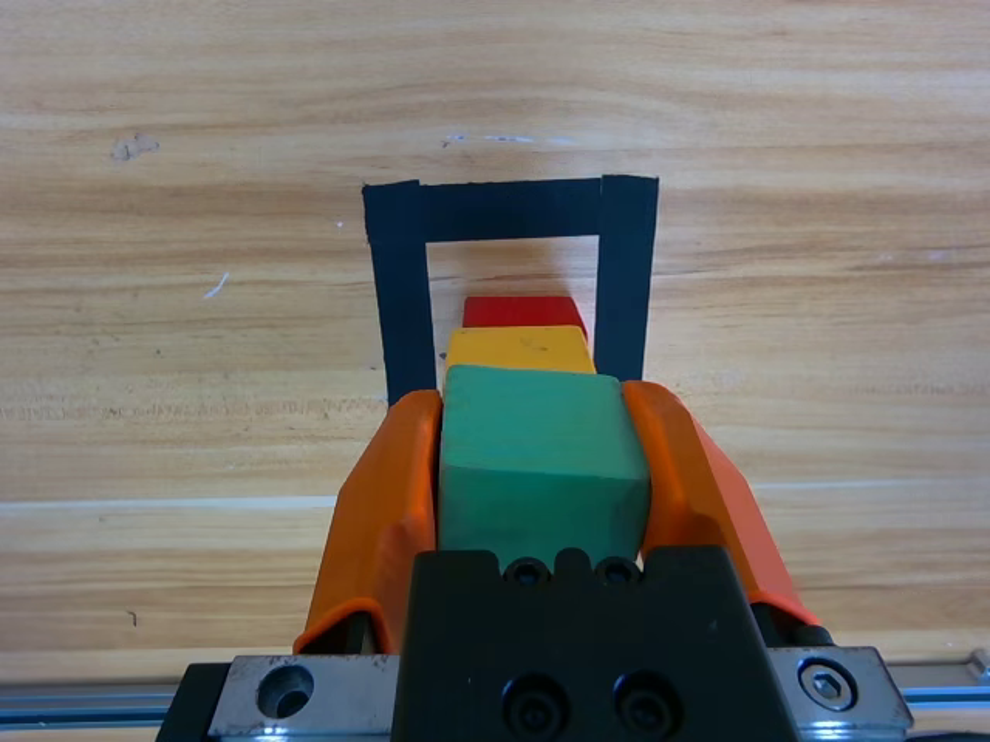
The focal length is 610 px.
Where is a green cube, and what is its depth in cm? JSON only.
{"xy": [545, 475], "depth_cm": 11.0}
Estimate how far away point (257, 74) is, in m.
0.196
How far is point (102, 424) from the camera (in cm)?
25.1
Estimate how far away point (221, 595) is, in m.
0.291
